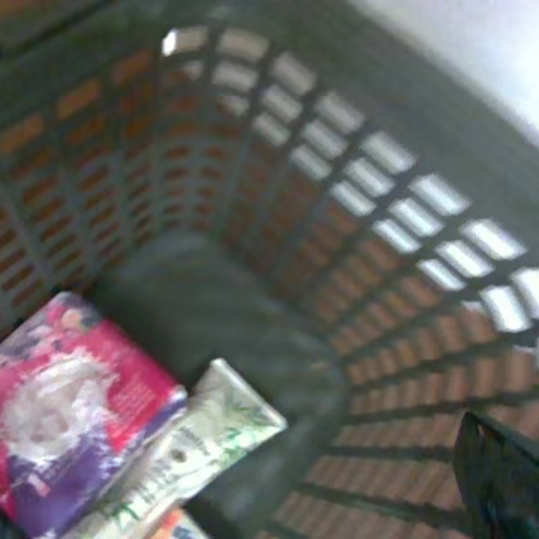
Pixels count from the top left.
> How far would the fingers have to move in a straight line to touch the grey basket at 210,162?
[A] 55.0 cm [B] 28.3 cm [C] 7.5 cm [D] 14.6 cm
[B] 28.3 cm
